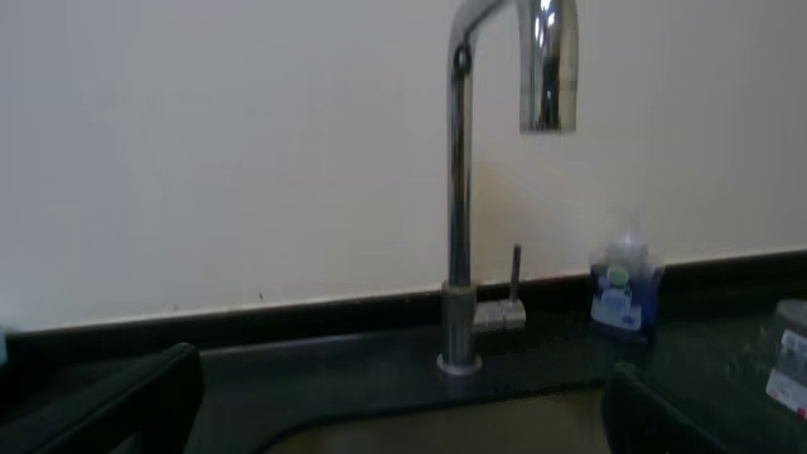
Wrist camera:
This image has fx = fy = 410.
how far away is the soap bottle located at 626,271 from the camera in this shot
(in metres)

0.465 metres

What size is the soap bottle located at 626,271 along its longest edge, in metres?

0.138 metres

